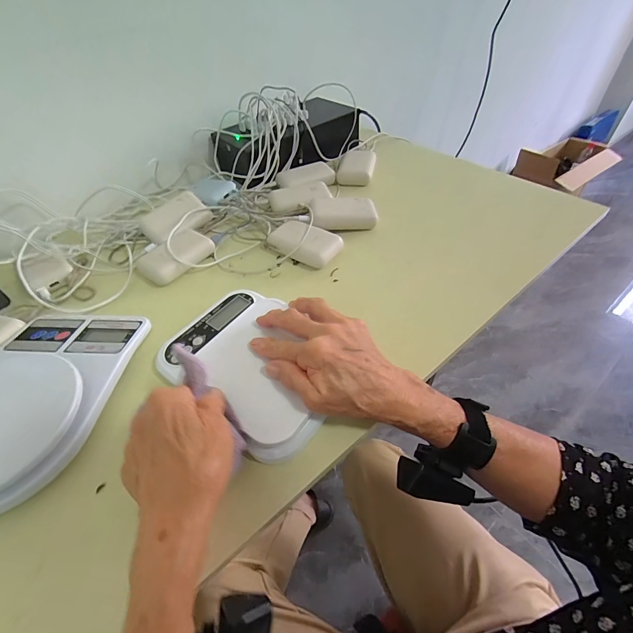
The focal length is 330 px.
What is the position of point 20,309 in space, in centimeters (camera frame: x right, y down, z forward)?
(-40.2, -0.9, 44.4)

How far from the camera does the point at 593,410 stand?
106.6 centimetres

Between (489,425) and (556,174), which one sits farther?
(556,174)

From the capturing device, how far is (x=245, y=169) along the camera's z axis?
59.7 centimetres

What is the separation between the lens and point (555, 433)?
3.316 ft

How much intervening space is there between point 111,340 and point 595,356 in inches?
58.30

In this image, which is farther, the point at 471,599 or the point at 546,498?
the point at 471,599

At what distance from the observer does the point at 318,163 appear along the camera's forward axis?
62.9 cm

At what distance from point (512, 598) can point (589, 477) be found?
0.211m

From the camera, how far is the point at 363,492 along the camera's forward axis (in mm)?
562

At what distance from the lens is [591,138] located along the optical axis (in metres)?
1.791

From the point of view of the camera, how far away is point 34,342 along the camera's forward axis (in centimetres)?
38.5

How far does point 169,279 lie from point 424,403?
370 millimetres

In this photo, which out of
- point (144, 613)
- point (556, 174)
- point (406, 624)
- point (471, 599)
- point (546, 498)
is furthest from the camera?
point (556, 174)

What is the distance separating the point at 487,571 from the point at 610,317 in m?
1.344

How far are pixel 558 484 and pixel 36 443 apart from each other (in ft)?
1.488

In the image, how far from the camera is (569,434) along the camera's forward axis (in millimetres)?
1005

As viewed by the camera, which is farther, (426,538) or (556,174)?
(556,174)

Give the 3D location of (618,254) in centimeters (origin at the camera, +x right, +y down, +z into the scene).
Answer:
(145.4, -30.1, 157.9)

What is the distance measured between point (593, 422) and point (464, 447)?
1069mm

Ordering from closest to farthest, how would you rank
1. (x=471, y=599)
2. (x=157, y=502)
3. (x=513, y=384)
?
(x=157, y=502), (x=471, y=599), (x=513, y=384)

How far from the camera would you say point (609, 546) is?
265 mm

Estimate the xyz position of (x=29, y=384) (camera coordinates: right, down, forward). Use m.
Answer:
(-0.290, 0.068, 0.331)
